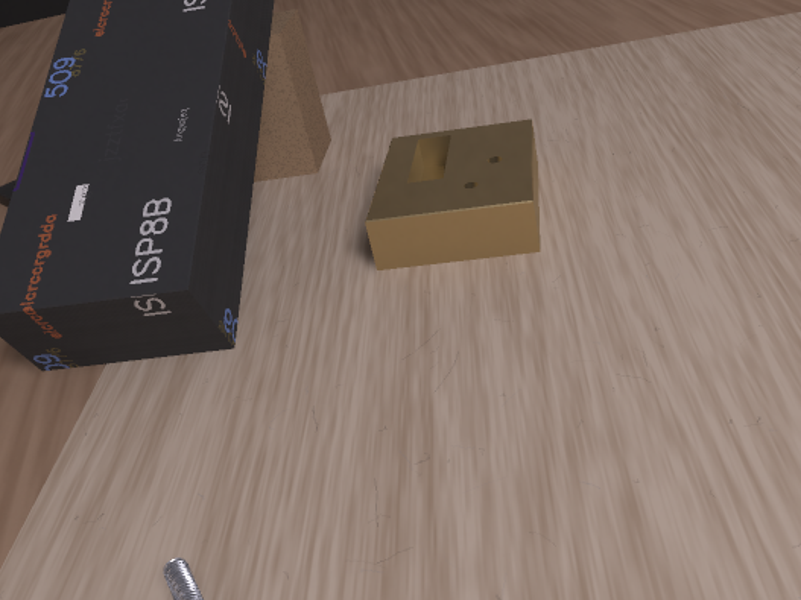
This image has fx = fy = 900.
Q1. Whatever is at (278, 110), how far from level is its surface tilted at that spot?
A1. 90°

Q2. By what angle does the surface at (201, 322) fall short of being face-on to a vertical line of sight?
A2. 65°

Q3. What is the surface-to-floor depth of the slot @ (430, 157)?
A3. 13 millimetres

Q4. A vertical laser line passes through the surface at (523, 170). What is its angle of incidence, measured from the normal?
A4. 1°

